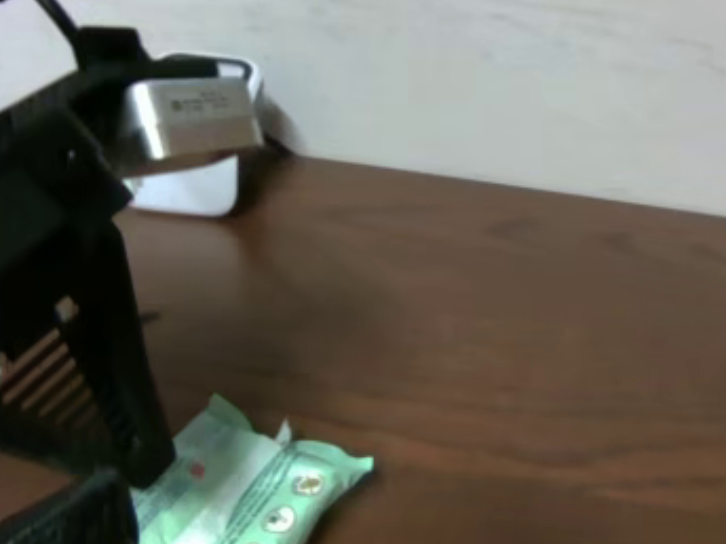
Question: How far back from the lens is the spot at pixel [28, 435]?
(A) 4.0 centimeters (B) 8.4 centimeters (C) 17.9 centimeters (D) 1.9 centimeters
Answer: C

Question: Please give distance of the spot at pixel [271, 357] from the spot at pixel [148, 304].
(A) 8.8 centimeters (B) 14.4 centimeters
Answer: A

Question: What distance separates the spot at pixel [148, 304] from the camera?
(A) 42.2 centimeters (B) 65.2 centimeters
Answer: A

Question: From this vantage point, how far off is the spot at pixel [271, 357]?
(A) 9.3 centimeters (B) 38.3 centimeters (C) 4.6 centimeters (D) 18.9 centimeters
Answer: B

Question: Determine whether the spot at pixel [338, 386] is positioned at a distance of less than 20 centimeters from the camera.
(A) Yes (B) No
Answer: B

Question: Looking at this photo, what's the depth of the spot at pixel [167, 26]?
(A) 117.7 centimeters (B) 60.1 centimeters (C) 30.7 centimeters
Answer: B

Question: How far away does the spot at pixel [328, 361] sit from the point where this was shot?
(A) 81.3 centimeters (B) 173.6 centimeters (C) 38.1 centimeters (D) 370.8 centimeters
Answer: C

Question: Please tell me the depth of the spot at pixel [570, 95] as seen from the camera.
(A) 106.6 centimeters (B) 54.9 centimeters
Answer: B

